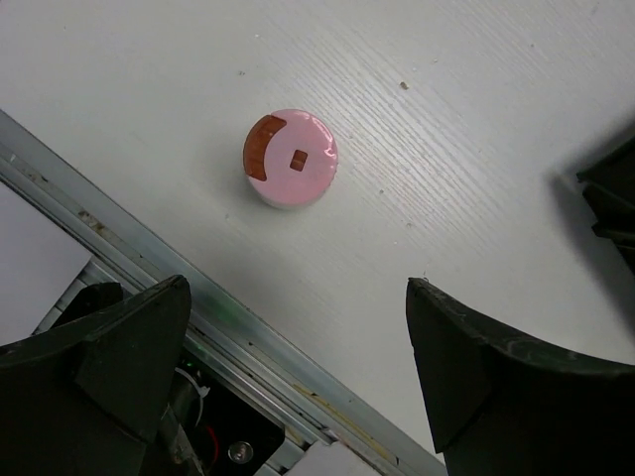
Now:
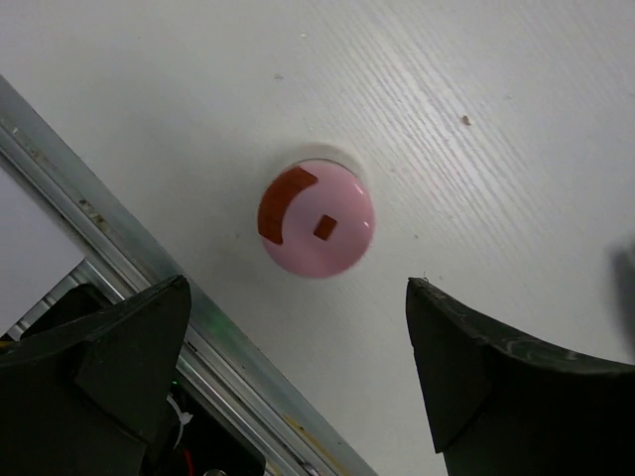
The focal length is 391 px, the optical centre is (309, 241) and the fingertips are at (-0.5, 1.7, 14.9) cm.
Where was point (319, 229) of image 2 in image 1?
[294, 162]
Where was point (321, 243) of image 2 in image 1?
[298, 174]
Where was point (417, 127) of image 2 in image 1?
[364, 97]
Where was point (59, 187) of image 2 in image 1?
[58, 203]
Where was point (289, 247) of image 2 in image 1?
[272, 182]
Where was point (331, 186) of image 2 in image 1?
[298, 126]
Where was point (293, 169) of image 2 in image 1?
[264, 117]
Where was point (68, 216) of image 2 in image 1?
[69, 227]
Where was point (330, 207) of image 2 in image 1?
[300, 143]
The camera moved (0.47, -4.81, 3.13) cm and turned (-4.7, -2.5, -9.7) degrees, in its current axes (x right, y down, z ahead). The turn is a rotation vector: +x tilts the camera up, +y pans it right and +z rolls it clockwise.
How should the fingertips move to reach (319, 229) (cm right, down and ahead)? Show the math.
Match in image 1: (294, 162)
Lens distortion: small
Corrected for the turn = (294, 162) rotated by (4.7, 2.5, 9.7) degrees = (327, 128)
Shift in y = 128 - 229 = -101 px
Pixels from centre = 128 - 241 = -113 px
Depth = (focal length * move down - pixels from centre * move ahead) / shift = (391 * (-4.81) - (-113) * 3.13) / (-101) = (-1880.71 - (-353.69)) / (-101) = -1527.02 / (-101) = 15.1 cm
Right of the camera = (x - centre x) * depth / focal length = (319 - 309) * 15.1 / 391 = 0.4 cm
Down from the camera = (y - centre y) * depth / focal length = (229 - 241) * 15.1 / 391 = -0.5 cm
Offset = (right, down, depth) - fingertips = (0.4, -0.5, 15.1) - (-0.5, 1.7, 14.9) = (0.9, -2.2, 0.2) cm
Between the fingers? no
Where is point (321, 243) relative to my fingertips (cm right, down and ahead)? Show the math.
Match in image 1: (298, 174)
Lens distortion: small
Corrected for the turn = (298, 174) rotated by (4.7, 2.5, 9.7) degrees = (329, 141)
Shift in y = 141 - 243 = -102 px
Pixels from centre = 141 - 241 = -100 px
Depth = (focal length * move down - pixels from centre * move ahead) / shift = (391 * (-4.81) - (-100) * 3.13) / (-102) = (-1880.71 - (-313)) / (-102) = -1567.71 / (-102) = 15.4 cm
Right of the camera = (x - centre x) * depth / focal length = (321 - 309) * 15.4 / 391 = 0.5 cm
Down from the camera = (y - centre y) * depth / focal length = (243 - 241) * 15.4 / 391 = 0.1 cm
Offset = (right, down, depth) - fingertips = (0.5, 0.1, 15.4) - (-0.5, 1.7, 14.9) = (1.0, -1.6, 0.5) cm
Between the fingers? no
